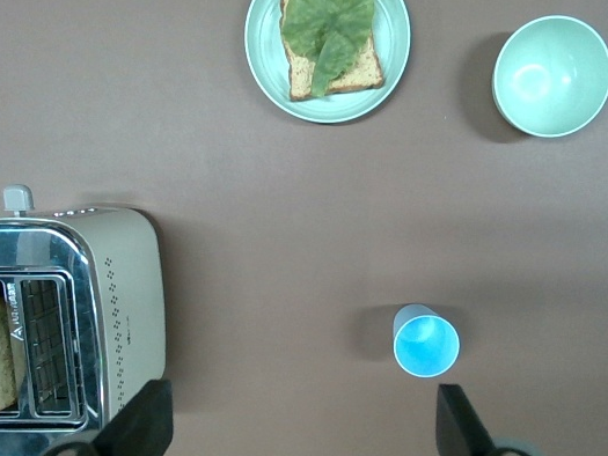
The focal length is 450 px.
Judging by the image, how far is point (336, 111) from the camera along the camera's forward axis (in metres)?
0.562

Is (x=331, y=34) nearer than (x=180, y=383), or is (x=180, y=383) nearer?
(x=331, y=34)

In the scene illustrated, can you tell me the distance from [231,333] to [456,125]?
0.407m

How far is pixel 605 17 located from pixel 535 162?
192 millimetres

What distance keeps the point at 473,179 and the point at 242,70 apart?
326 millimetres

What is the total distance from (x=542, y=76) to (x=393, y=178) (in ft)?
0.724

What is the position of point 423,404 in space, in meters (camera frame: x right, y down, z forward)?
(0.167, 0.247, 0.611)

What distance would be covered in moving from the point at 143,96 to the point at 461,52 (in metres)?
0.406

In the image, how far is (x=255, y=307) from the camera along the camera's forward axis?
2.006 feet

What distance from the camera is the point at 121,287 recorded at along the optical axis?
48.9 cm

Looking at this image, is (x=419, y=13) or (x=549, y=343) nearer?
(x=419, y=13)

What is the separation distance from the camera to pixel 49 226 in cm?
44.1

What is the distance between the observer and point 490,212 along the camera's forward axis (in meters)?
0.571

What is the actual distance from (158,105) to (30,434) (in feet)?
1.296

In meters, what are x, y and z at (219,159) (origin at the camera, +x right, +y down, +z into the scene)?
(-0.108, -0.089, 0.591)

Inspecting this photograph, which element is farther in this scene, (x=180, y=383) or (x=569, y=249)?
(x=180, y=383)

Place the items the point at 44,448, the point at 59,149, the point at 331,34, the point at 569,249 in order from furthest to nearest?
the point at 59,149, the point at 569,249, the point at 331,34, the point at 44,448

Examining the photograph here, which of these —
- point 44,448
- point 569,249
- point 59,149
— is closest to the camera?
point 44,448

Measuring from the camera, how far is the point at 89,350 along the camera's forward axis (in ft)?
1.467

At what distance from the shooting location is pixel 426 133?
1.857 ft

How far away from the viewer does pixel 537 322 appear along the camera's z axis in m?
0.584

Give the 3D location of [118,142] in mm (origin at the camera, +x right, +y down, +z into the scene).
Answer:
(-239, -110, 599)

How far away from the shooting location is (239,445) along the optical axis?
2.096 ft
